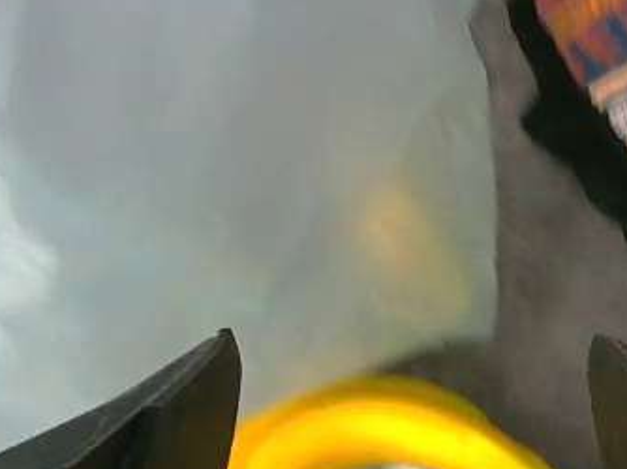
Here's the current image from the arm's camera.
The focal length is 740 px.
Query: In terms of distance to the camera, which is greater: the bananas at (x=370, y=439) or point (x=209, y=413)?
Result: bananas at (x=370, y=439)
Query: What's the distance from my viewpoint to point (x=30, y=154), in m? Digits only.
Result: 0.201
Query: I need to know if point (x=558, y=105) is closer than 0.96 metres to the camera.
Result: Yes.
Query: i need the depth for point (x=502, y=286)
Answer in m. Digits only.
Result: 0.413
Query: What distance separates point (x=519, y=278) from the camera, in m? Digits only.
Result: 0.409
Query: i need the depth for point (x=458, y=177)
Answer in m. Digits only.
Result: 0.401
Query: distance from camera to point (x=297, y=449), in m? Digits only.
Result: 0.348
